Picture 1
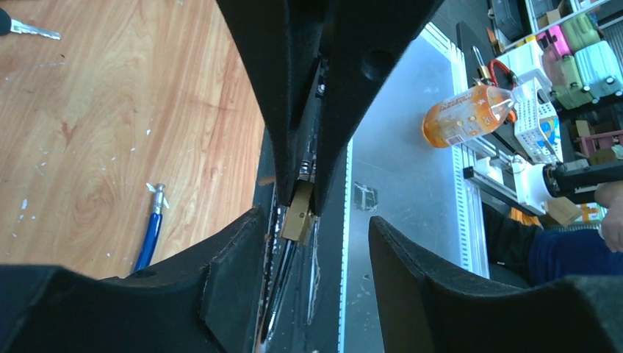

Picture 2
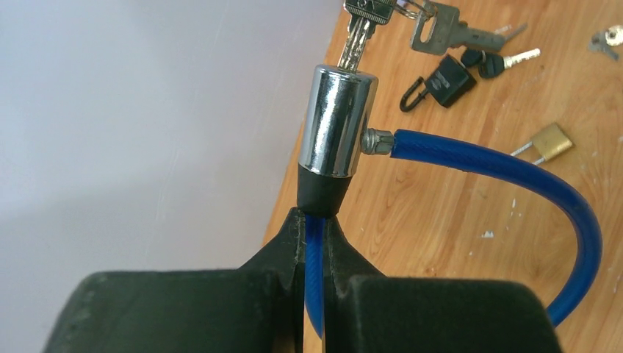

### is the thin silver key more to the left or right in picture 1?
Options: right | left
left

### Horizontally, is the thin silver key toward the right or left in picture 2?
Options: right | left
right

